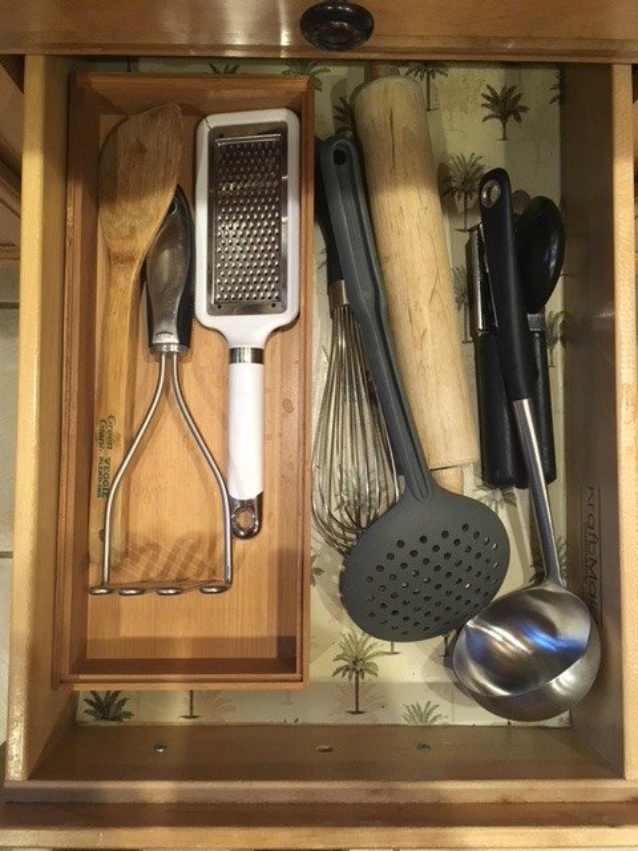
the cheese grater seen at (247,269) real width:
62 mm
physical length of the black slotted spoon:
307 mm
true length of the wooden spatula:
281 mm
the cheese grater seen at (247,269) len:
265 mm
